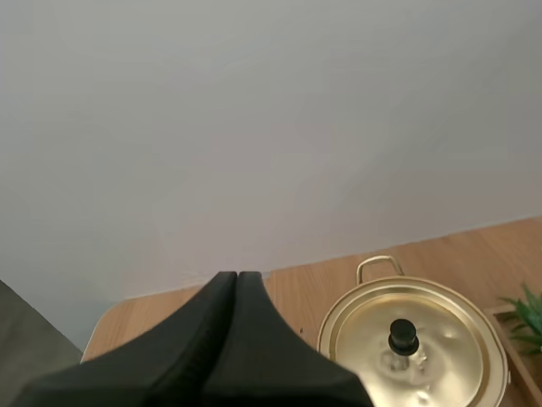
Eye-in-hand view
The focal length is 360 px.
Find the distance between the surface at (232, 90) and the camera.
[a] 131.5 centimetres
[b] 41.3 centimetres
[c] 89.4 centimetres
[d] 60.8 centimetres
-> b
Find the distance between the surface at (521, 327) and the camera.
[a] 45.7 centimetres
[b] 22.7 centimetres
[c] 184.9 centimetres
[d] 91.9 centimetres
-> a
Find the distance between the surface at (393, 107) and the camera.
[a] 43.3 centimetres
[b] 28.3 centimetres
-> a
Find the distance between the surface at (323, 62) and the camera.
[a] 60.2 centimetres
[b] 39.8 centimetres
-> b
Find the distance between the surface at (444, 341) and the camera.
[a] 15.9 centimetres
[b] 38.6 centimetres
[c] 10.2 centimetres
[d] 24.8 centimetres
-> b
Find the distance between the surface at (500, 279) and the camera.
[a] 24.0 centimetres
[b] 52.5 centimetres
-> b
